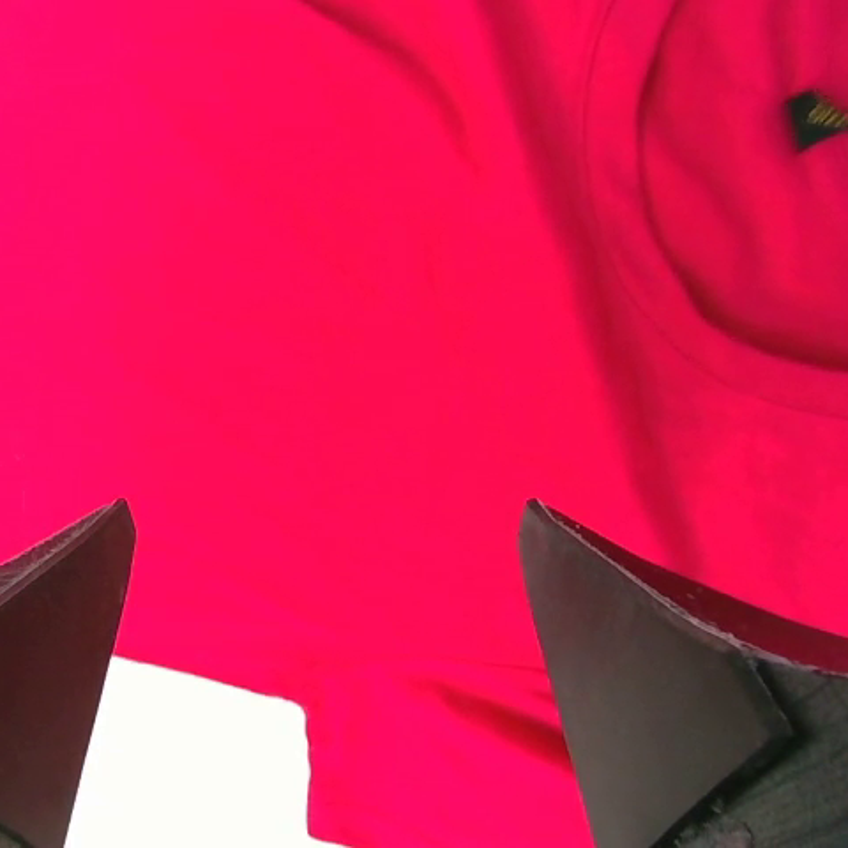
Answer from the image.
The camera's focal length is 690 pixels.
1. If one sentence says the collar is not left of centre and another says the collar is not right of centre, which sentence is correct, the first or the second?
the first
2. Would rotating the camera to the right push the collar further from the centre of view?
no
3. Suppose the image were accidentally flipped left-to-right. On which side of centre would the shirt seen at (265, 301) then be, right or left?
right
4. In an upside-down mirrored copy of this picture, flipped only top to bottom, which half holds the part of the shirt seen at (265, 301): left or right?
left
